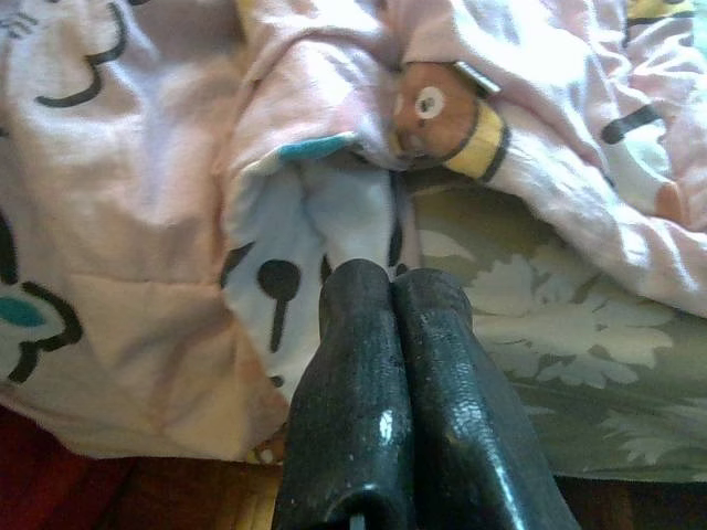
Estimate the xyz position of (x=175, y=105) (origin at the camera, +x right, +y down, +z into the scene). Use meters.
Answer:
(-0.088, -0.078, 0.215)

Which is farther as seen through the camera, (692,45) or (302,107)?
(692,45)

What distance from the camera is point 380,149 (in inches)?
7.07

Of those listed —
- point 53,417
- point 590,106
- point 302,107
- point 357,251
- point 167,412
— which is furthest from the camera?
point 53,417

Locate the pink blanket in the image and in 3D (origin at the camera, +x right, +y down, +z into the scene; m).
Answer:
(143, 199), at (-0.096, -0.030, 0.200)

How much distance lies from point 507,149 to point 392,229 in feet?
0.19

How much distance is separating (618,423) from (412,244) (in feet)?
0.58

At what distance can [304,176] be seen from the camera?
16.8 centimetres

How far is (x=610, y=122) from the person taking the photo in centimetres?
22.4

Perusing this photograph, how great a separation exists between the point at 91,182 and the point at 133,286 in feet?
0.17

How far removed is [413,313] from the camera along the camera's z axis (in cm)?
7.4

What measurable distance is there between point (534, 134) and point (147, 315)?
195 millimetres

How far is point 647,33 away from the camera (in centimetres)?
26.8

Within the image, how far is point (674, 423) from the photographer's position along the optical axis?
256 millimetres

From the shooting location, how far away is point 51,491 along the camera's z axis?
1.473 ft

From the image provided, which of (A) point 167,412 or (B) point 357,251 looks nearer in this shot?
(B) point 357,251

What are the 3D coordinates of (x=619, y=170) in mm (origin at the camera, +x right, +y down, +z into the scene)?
(132, -48, 220)

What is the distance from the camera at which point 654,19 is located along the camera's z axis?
0.890 ft
